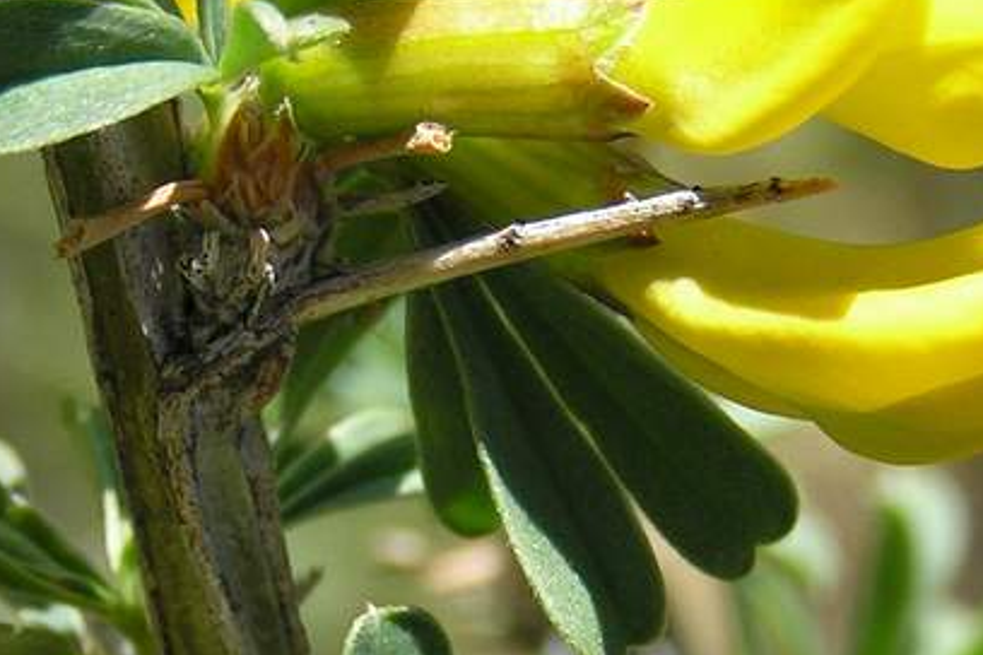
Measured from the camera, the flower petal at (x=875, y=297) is 4.0 inches away.
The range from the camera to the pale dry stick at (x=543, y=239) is 3.9 inches.
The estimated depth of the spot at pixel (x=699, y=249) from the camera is 4.1 inches.
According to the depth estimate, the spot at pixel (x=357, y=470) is 5.0 inches from the camera.
